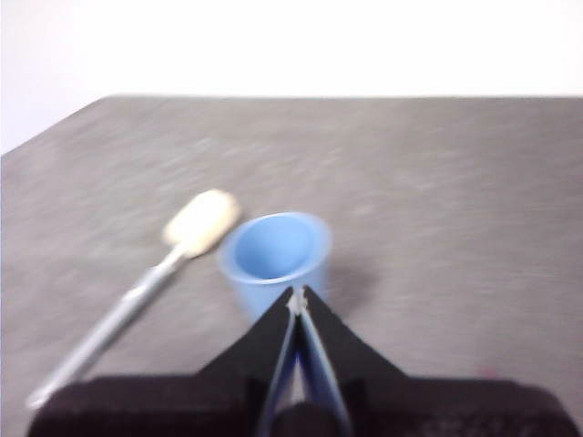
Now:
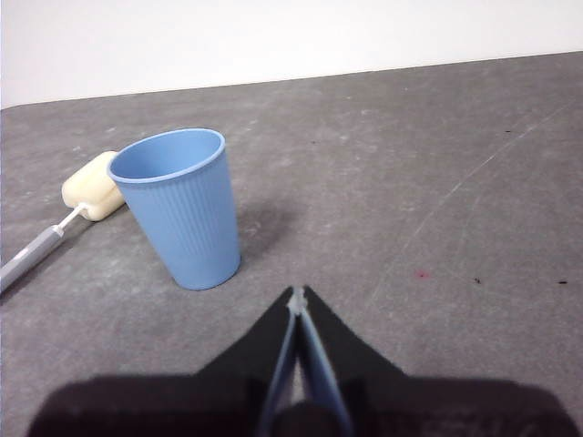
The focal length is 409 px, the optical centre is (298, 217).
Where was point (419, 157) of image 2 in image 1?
[500, 226]
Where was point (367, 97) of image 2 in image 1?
[451, 134]
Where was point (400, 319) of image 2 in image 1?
hidden
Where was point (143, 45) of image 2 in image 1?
[233, 54]
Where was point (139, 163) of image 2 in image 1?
[250, 245]
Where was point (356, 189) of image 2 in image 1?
[434, 256]
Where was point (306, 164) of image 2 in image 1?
[386, 215]
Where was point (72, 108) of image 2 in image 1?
[164, 108]
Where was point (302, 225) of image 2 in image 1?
[382, 291]
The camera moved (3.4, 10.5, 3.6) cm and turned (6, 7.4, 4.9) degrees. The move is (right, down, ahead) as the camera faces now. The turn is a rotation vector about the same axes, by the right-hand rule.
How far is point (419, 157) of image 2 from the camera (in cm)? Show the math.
Match in image 1: (500, 226)
Lens distortion: small
With the camera's turn undone = (500, 226) rotated by (-6, -7.4, -4.9) degrees = (441, 253)
Parallax in y = 253 − 157 = 96 px
Pixels from centre = 253 − 217 = 36 px
Depth = (focal length × move down − pixels from centre × move ahead) / parallax = (409 × 10.5 − 36 × 3.6) / 96 = (4294.5 − 129.6) / 96 = 4164.9 / 96 = 43.4 cm
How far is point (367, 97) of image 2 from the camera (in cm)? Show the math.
Match in image 1: (451, 134)
Lens distortion: small
With the camera's turn undone = (451, 134) rotated by (-6, -7.4, -4.9) degrees = (386, 170)
Parallax in y = 170 − 97 = 73 px
Pixels from centre = 170 − 217 = -47 px
Depth = (focal length × move down − pixels from centre × move ahead) / parallax = (409 × 10.5 − (-47) × 3.6) / 73 = (4294.5 − (-169.2)) / 73 = 4463.7 / 73 = 61.1 cm
